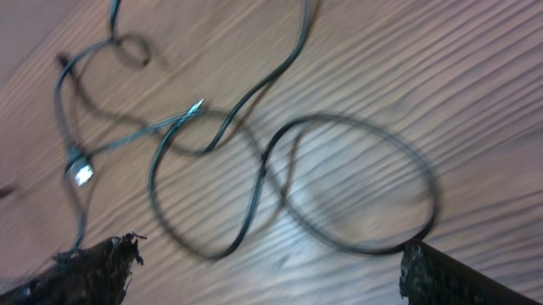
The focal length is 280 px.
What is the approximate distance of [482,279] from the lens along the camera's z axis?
6.5 cm

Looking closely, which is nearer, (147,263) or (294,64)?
(294,64)

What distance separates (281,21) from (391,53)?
0.321 feet

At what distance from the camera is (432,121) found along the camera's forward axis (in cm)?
19.4

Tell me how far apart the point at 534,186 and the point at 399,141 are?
0.271 feet

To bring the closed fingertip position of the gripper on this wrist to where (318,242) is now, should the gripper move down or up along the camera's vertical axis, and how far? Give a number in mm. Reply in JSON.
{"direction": "down", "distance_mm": 37}

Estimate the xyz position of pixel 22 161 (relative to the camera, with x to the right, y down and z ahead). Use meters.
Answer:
(-0.321, 0.013, 0.354)

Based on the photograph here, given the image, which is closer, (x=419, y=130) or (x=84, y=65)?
(x=419, y=130)

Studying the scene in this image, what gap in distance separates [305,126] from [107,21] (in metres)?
0.27

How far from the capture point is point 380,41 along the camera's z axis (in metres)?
0.21

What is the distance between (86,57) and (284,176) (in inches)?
11.26

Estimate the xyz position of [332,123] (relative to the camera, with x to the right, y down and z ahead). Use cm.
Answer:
(5.0, -2.2, 21.9)

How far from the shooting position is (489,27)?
18.7cm

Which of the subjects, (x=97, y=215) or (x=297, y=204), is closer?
(x=297, y=204)

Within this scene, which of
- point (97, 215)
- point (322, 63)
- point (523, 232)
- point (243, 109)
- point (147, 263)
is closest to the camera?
point (523, 232)

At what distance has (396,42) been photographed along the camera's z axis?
20.7 centimetres

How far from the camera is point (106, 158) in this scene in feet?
0.99

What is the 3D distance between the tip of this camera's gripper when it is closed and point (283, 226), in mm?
135

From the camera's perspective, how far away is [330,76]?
22.3cm

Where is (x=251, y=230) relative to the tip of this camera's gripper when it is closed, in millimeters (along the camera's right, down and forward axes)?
(-15, 33, 141)

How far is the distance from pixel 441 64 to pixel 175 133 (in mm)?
234

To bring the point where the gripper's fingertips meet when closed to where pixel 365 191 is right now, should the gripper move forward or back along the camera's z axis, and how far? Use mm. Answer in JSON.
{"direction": "forward", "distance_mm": 111}

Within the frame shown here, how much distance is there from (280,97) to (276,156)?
0.165 ft

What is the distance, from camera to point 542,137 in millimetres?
172

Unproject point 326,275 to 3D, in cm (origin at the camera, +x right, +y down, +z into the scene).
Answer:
(4.4, 9.6, 21.1)

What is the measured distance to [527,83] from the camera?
177mm

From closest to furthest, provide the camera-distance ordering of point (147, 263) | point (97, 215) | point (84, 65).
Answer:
point (147, 263) → point (97, 215) → point (84, 65)
